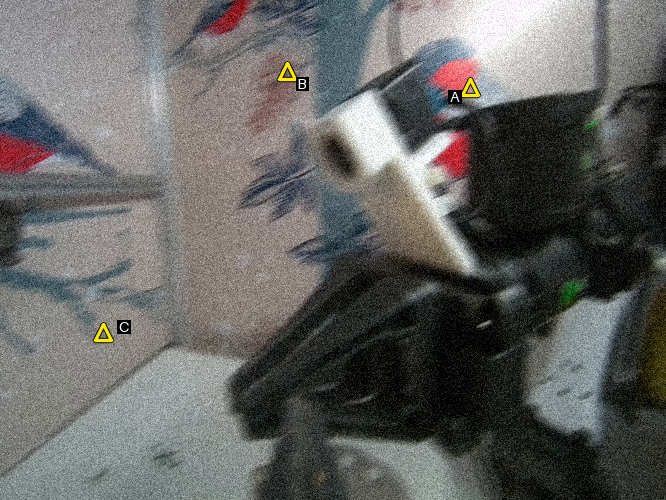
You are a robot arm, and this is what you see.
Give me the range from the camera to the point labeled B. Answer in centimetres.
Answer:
About 62.0 cm.
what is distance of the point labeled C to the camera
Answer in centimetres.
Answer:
About 60.2 cm.
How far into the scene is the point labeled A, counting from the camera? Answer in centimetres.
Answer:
About 58.4 cm.
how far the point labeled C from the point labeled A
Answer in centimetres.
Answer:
About 88.7 cm.
